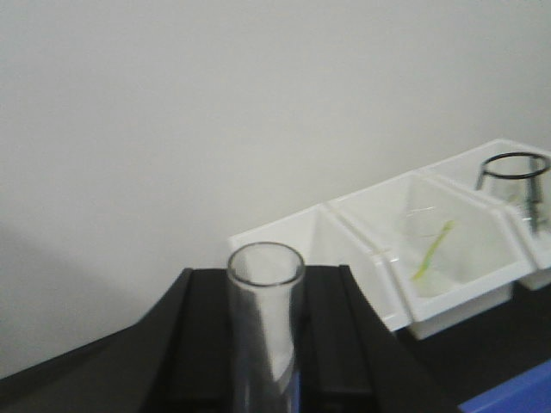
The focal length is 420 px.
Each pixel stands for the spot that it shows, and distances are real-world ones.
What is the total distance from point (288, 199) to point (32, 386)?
472 mm

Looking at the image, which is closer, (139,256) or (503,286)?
(503,286)

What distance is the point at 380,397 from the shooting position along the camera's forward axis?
6.9 cm

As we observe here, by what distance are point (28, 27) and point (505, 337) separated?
2.216 ft

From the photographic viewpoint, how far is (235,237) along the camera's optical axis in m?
0.63

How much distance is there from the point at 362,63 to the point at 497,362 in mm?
444

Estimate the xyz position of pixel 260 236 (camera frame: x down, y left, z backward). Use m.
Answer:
(0.071, 0.010, -0.640)

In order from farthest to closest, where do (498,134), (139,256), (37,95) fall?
(498,134) > (139,256) > (37,95)

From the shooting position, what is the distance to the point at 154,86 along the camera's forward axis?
0.59m

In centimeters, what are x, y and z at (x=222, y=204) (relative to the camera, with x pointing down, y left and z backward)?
(2.3, 7.0, -67.2)

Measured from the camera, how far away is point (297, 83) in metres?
0.64

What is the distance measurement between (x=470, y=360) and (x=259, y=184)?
0.37 metres

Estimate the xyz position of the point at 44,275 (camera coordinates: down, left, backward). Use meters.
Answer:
(0.127, 0.328, -0.629)

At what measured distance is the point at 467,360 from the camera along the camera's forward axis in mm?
470

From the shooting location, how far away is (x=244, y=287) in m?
0.10

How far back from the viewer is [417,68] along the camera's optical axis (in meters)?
0.69

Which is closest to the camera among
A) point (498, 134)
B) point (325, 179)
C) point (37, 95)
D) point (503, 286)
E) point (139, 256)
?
point (503, 286)

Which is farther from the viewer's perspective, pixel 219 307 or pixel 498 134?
pixel 498 134

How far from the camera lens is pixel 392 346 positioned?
0.273ft

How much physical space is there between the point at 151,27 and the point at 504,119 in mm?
624

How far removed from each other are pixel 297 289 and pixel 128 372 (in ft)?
0.14

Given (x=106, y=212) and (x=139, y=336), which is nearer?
(x=139, y=336)

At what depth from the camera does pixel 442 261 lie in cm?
59.9
